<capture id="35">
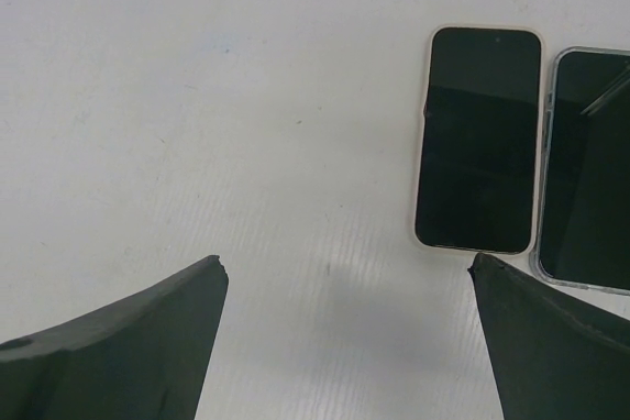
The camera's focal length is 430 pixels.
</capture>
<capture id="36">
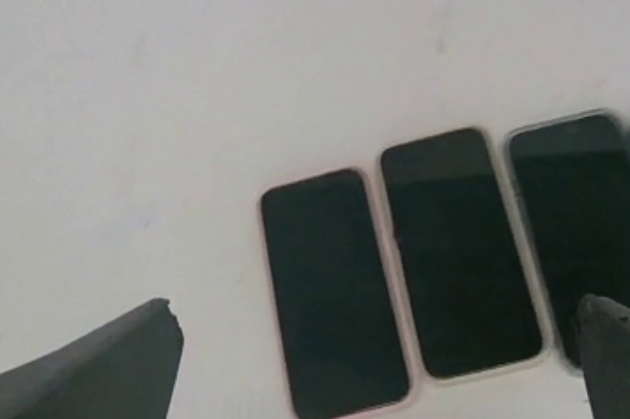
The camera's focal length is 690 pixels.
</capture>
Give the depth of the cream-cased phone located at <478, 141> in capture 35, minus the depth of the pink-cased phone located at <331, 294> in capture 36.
-13.4 cm.
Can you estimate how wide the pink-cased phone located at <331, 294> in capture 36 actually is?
6.7 cm.
